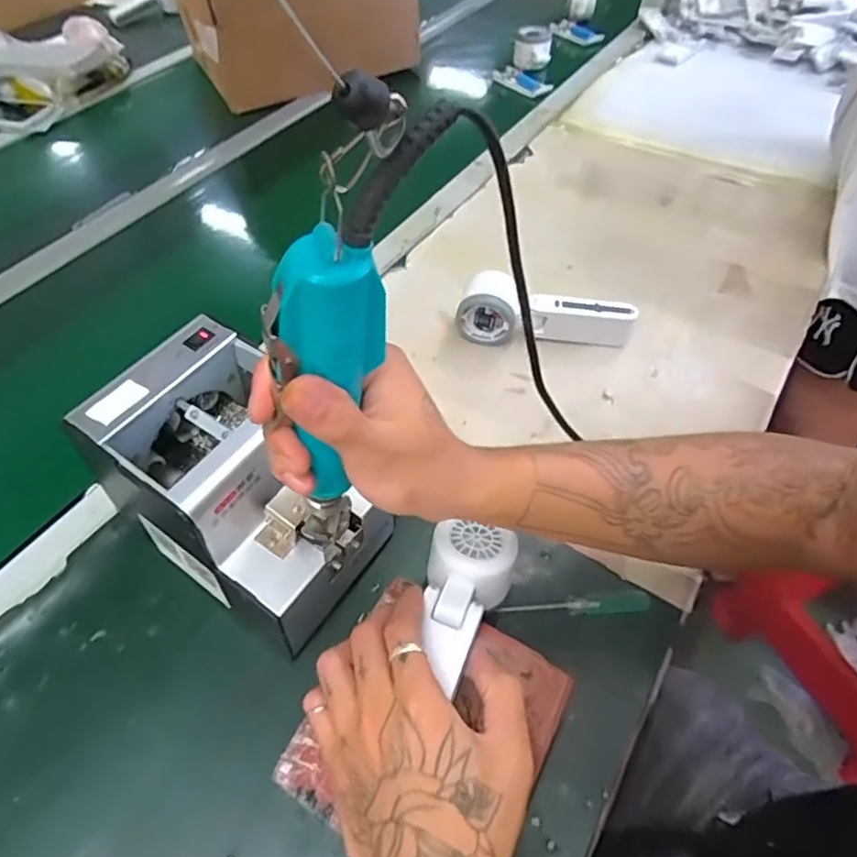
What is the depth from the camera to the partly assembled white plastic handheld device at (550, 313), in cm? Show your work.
Edges: (460, 300), (627, 342)
True span across the line of sight ≈ 17.1 cm
Apparent span = √((627 - 460)² + (342 - 300)²) = 172 px
Focal length ≈ 610 px
Distance from the camera = focal length · true span / apparent span = 610 · 17.1 / 172 = 60.6 cm
